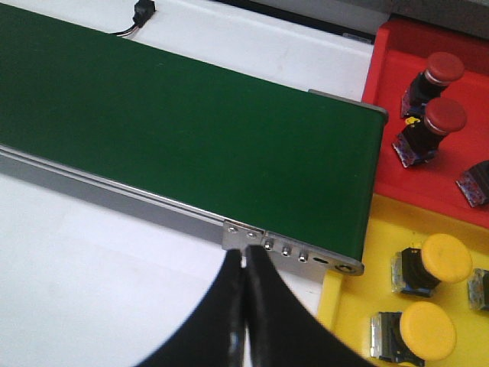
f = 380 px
Q1. Distance from the jaw tips to the yellow tray at (396, 218) along the approach axis?
A1. 23.5 cm

Q2. Side offset from my fingertips to the yellow tray at (396, 218)?
A2. 14.7 cm right

